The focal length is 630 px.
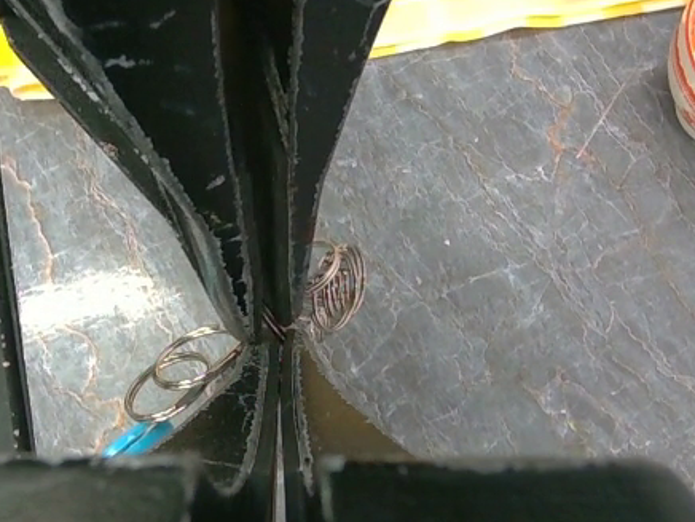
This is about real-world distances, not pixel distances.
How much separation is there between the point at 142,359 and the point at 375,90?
191mm

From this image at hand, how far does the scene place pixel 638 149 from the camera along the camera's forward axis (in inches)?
14.30

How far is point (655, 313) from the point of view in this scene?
1.106 ft

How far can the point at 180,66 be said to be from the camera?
70mm

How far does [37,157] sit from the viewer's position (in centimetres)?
31.0

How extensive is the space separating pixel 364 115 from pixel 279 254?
0.24m

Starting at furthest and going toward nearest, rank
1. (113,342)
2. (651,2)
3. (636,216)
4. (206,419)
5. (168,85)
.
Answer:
(651,2), (636,216), (113,342), (206,419), (168,85)

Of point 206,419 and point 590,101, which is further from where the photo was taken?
point 590,101

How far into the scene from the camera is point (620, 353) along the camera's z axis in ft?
1.08

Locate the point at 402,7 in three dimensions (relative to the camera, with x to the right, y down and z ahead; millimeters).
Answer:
(31, -146, 361)

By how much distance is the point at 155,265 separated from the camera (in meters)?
0.30

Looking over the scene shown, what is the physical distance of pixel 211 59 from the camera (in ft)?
0.23

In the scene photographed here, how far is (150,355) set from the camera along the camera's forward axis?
0.29 metres

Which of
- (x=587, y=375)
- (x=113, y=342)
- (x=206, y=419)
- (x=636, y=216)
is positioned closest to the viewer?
(x=206, y=419)

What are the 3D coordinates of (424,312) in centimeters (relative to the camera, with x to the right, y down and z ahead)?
(3.8, 2.6, 31.9)

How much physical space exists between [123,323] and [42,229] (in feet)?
0.21

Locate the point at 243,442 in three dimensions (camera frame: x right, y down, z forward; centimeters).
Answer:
(-1.4, 2.4, 8.3)

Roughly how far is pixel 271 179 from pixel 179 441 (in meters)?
0.04

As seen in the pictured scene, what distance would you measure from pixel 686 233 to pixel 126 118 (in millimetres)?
348

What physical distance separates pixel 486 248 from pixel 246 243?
9.61 inches

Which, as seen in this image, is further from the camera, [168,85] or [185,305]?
[185,305]

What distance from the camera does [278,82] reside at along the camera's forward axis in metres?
0.08

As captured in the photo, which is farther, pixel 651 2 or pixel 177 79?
pixel 651 2
